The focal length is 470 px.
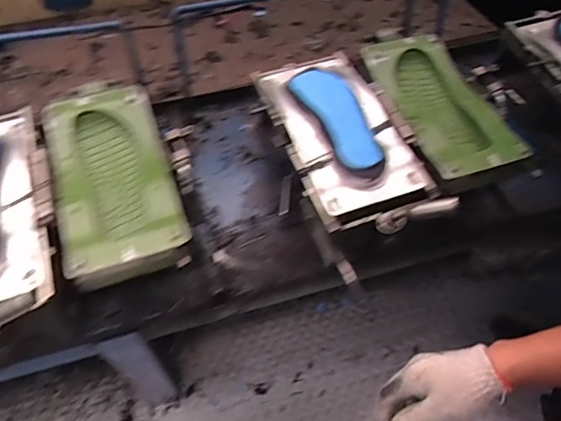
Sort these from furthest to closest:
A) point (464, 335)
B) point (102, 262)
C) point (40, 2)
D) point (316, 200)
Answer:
point (464, 335) → point (40, 2) → point (316, 200) → point (102, 262)

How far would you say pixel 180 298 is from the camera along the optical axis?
32.08 inches

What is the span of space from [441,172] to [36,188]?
0.649 meters

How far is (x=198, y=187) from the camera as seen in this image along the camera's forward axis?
0.977 meters

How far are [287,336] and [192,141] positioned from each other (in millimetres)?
740

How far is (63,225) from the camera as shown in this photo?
712 mm

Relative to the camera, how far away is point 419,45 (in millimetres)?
972

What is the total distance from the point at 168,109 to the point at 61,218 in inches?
17.17

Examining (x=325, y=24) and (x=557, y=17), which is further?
(x=325, y=24)

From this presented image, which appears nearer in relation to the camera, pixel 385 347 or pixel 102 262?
pixel 102 262

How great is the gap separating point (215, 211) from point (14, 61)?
81.1 cm

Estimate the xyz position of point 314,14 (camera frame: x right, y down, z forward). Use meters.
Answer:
(0.099, -0.573, 1.376)

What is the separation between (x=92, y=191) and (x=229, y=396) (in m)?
0.843

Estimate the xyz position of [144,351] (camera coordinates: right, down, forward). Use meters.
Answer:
(-0.291, 0.302, 1.008)

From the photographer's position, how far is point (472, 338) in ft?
4.868

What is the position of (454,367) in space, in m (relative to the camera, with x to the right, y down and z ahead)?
(0.181, 0.163, 0.490)

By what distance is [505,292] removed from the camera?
158.3 centimetres

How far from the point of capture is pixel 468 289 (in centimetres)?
159.0

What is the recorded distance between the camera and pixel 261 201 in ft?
3.135

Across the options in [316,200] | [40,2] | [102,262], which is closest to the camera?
[102,262]

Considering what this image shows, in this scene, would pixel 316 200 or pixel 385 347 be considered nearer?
pixel 316 200

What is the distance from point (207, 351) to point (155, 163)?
823 mm

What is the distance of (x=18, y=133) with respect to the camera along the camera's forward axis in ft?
2.671
